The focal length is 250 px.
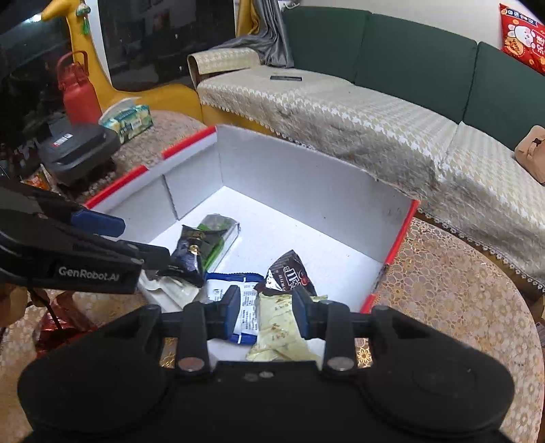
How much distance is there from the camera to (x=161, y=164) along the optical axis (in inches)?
11.07

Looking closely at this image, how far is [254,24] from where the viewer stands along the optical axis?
4.293ft

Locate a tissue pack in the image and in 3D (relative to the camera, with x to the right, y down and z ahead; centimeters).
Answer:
(129, 119), at (-35.9, -29.4, 54.8)

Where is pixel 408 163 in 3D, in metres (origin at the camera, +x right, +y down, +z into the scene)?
(0.443, -0.213, 0.683)

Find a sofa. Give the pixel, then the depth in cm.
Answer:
[374, 119], 74.1 cm

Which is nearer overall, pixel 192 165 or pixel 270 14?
pixel 192 165

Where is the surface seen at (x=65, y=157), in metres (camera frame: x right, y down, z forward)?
(-0.375, -0.139, 0.347)

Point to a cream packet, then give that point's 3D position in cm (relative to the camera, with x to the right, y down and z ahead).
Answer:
[282, 327], at (1.3, 7.7, 19.5)

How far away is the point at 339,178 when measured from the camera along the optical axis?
25.9 centimetres

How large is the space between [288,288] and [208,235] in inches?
3.98

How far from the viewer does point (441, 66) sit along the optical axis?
81.2 cm

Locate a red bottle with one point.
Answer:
(78, 91)

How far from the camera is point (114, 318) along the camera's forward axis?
0.810 ft

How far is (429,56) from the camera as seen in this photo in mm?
830

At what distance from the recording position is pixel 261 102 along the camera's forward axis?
3.241ft

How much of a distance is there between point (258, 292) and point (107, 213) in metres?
0.190

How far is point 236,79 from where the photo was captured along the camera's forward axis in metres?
1.167

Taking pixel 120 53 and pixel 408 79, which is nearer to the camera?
pixel 408 79

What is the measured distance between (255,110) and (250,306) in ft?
3.309

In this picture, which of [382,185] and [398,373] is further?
[382,185]

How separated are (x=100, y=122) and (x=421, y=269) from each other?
72.1cm

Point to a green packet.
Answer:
(218, 228)

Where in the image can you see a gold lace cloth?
(459, 306)
